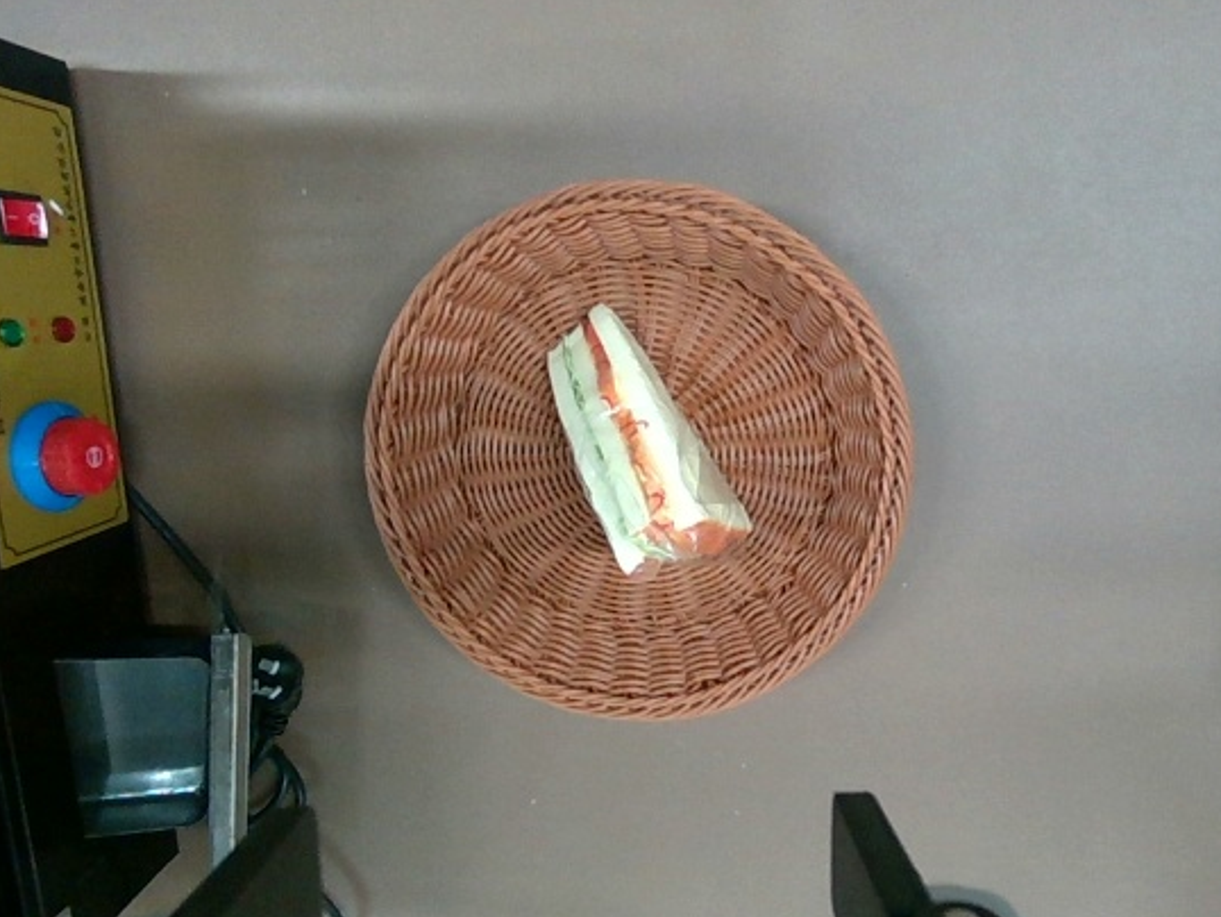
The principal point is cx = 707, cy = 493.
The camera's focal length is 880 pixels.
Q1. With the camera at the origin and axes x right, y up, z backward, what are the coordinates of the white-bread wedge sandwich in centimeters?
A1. (-2.0, -0.4, -40.2)

